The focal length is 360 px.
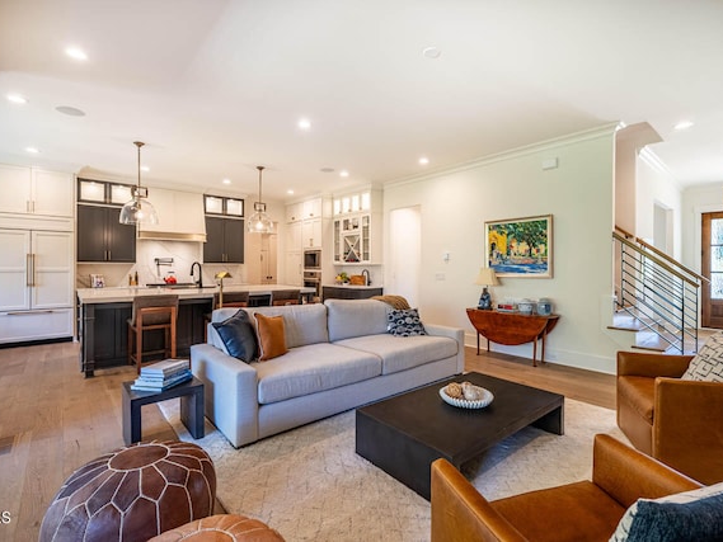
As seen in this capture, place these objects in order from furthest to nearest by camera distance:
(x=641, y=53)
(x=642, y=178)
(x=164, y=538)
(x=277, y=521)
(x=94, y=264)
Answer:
(x=94, y=264) → (x=642, y=178) → (x=641, y=53) → (x=277, y=521) → (x=164, y=538)

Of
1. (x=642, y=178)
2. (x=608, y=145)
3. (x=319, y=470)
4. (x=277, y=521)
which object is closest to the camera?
(x=277, y=521)

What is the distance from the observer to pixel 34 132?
4526 millimetres

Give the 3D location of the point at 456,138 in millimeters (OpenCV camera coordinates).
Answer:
(1192, -1641, 4410)

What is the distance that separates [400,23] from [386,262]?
4.72 metres

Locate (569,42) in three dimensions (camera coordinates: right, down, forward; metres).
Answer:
(1.48, -1.62, 2.48)

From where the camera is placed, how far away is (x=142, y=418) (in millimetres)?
2954

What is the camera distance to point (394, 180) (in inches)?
257

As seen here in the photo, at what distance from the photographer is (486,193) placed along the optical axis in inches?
203

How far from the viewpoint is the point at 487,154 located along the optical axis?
4.98 metres

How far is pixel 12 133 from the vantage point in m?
4.60

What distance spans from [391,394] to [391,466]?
119 cm

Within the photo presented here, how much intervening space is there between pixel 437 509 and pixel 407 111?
11.4 feet

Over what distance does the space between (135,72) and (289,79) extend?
1.25 m

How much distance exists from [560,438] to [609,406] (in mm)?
923

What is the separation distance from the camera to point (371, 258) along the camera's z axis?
6.78 metres

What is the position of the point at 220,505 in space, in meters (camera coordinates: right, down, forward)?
(-0.71, 1.20, 1.85)

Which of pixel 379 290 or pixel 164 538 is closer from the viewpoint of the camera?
pixel 164 538

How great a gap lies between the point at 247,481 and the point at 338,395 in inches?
37.9

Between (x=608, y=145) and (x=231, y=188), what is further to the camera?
(x=231, y=188)

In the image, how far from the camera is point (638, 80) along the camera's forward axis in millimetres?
2959

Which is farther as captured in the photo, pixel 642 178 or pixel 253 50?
pixel 642 178

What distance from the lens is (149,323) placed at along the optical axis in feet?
13.7
